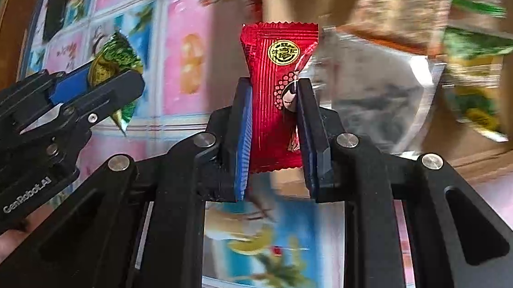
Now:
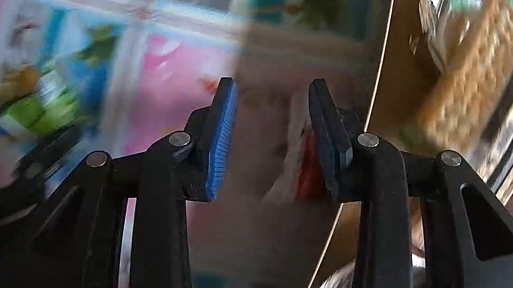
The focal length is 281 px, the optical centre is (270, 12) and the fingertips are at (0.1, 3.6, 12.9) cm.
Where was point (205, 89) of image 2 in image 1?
[202, 4]
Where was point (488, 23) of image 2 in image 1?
out of view
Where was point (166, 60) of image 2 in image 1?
[179, 2]
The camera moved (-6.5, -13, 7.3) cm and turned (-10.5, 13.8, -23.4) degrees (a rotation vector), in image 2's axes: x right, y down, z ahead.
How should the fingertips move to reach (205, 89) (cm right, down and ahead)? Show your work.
Same point in image 1: (202, 4)
Lens distortion: small
Corrected for the turn = (202, 4) rotated by (10.5, -13.8, 23.4) degrees = (144, -95)
Parallax in y = -95 - 89 = -184 px
Pixels from centre = -95 - 12 = -107 px
Depth = (focal length * move down - pixels from centre * move ahead) / parallax = (281 * (-13) - (-107) * 7.3) / (-184) = (-3653 - (-781.1)) / (-184) = -2871.9 / (-184) = 15.6 cm
Right of the camera ~ -3.8 cm
Down from the camera ~ 4.4 cm
Offset = (right, down, depth) - fingertips = (-3.8, 4.4, 15.6) - (0.1, 3.6, 12.9) = (-3.9, 0.8, 2.7) cm
If I closed now, would that point be between the fingertips? no
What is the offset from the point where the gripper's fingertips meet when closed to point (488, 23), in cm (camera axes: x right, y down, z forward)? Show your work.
Same point in image 1: out of view, so can't triangulate
Depth by eye ~ 11.1 cm
Right of the camera ~ 11.1 cm
Down from the camera ~ 0.5 cm
Offset = (right, down, depth) - fingertips = (11.1, 0.5, 11.1) - (0.1, 3.6, 12.9) = (11.0, -3.1, -1.8) cm
If I closed now, would that point be between the fingertips? no
